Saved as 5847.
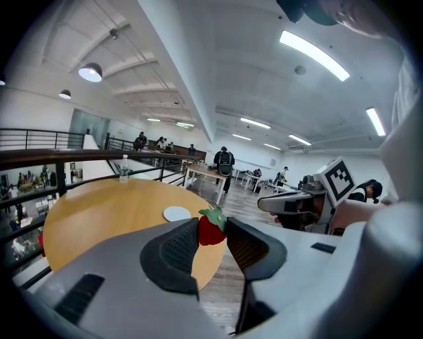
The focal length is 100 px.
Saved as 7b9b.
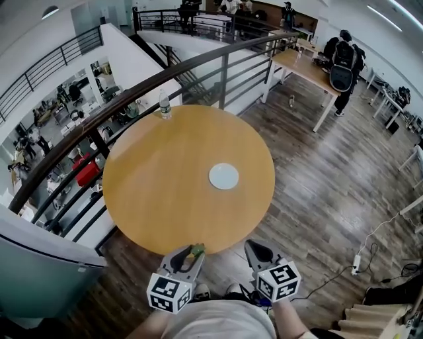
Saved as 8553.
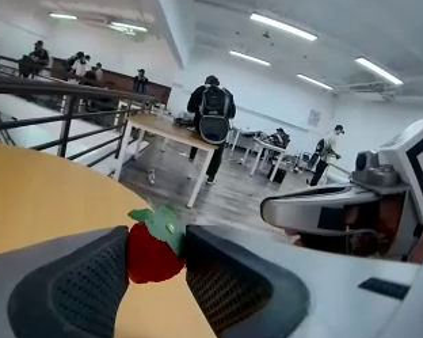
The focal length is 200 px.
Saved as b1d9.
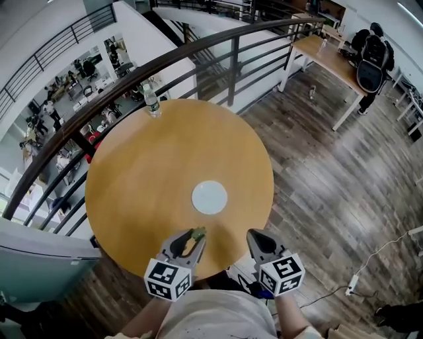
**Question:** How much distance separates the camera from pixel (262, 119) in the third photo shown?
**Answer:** 19.5 feet

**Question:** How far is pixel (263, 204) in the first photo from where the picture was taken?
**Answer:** 0.6 feet

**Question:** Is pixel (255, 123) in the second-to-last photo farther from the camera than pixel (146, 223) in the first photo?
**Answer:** Yes

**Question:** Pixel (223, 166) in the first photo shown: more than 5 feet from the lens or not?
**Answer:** Yes

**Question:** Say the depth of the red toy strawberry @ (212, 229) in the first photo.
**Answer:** 0.3 feet

